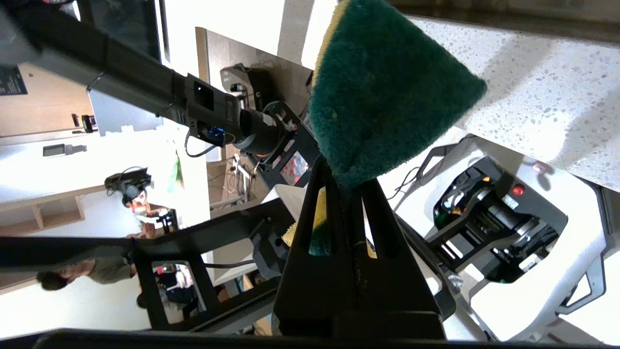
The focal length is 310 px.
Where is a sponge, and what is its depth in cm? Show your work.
Position in the image: (395, 90)
Opposite edges: (323, 155), (424, 33)
Span in pixels = √((424 - 323)² + (155 - 33)²) = 158 px
Actual span ≈ 5.0 cm
Distance from the camera = focal length · actual span / span in pixels = 310 · 5.0 / 158 = 9.8 cm
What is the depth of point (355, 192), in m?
0.106
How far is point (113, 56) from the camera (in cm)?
37.0
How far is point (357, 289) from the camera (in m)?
0.079
